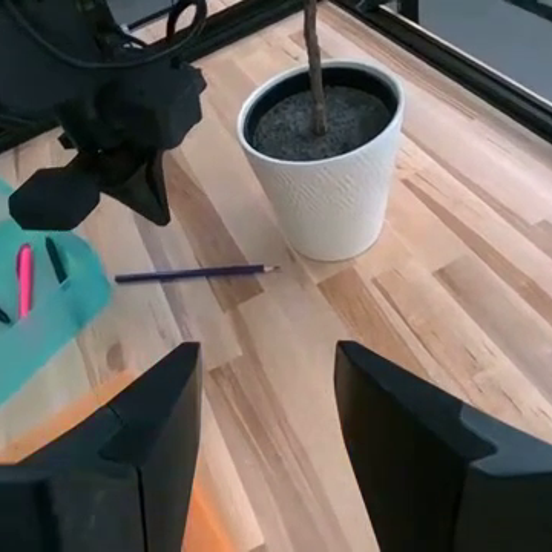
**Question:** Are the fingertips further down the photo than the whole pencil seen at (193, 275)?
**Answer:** yes

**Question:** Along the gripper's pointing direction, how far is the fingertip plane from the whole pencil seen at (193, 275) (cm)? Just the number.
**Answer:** 37.9

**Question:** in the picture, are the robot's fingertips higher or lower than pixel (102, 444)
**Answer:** higher

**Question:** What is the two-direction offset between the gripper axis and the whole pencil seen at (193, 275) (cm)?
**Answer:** 4.5 left; 12.0 down

